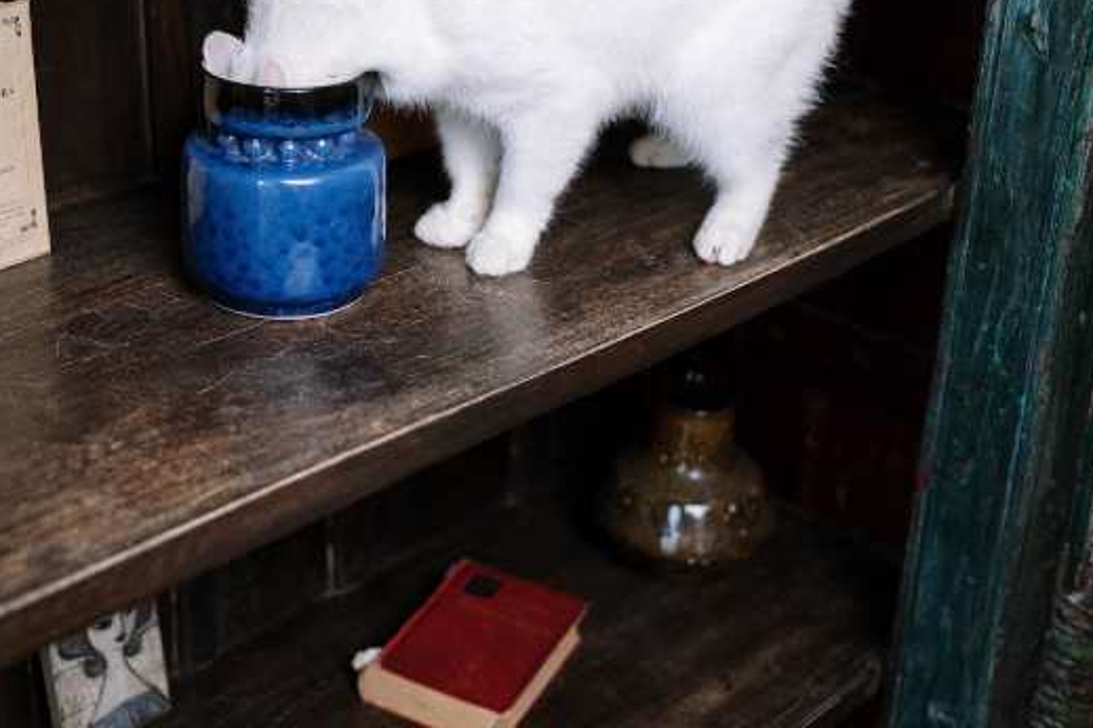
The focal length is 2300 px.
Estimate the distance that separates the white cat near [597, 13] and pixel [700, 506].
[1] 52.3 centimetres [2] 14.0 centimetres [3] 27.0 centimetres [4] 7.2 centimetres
[1] 52.3 centimetres
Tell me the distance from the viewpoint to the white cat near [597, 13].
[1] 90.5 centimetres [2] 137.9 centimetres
[2] 137.9 centimetres
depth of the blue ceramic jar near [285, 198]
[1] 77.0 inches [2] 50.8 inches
[2] 50.8 inches
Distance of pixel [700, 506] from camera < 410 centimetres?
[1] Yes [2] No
[1] Yes
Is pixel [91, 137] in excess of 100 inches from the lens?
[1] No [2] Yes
[1] No
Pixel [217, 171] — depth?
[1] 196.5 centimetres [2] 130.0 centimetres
[2] 130.0 centimetres
